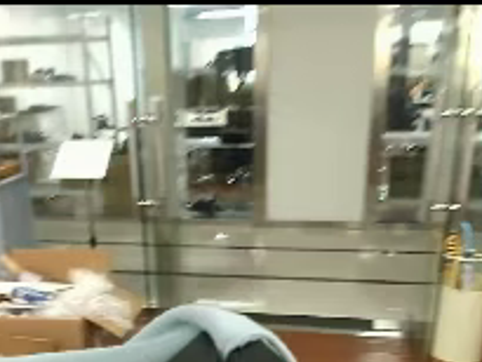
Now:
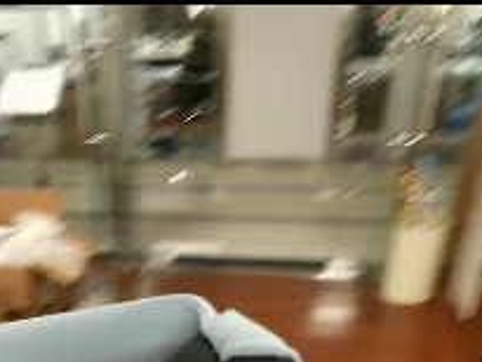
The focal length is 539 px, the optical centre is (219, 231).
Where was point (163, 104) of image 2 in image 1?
[202, 169]
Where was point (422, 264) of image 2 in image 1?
[468, 324]
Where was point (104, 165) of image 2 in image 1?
[151, 226]
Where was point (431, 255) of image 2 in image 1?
[478, 315]
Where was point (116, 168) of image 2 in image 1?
[162, 228]
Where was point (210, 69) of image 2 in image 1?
[249, 137]
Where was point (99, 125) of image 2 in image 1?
[146, 189]
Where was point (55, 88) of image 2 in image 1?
[106, 153]
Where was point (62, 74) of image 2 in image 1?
[110, 143]
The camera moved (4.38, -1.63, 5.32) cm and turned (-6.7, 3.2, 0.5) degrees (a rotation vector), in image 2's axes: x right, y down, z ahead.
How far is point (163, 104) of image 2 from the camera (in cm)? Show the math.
Match in image 1: (202, 169)
Lens distortion: small
Corrected for the turn = (202, 169) rotated by (6.7, -3.2, -0.5) degrees = (170, 104)
Shift in x = 170 - 163 = 7 px, too small to triangulate
Estimated depth ≈ 230.4 cm
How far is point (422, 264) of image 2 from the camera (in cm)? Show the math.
Match in image 1: (468, 324)
Lens distortion: small
Corrected for the turn = (468, 324) rotated by (6.7, -3.2, -0.5) degrees = (430, 257)
Shift in x = 430 - 422 = 8 px, too small to triangulate
Estimated depth ≈ 144.5 cm
